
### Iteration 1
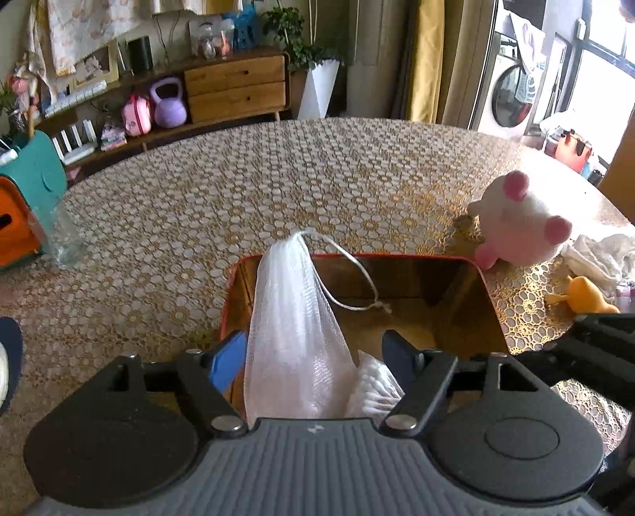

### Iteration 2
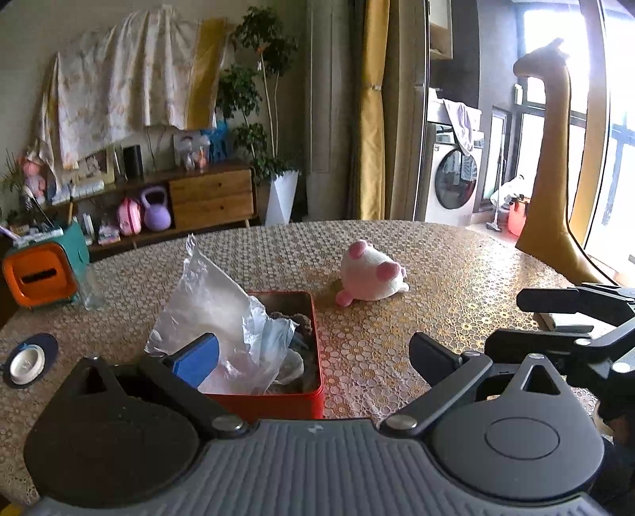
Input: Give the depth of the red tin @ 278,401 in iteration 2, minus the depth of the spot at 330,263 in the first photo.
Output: 0.058 m
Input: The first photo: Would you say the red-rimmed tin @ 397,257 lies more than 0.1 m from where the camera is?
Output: yep
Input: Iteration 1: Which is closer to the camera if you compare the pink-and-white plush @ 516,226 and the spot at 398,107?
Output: the pink-and-white plush @ 516,226
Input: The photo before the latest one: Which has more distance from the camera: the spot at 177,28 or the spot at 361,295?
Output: the spot at 177,28
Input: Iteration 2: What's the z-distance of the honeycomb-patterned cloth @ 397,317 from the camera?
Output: 0.475 m
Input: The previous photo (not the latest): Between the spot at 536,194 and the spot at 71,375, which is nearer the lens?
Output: the spot at 71,375
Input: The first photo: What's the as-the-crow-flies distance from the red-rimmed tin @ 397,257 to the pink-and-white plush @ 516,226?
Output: 0.154 m
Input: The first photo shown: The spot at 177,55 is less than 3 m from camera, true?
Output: yep
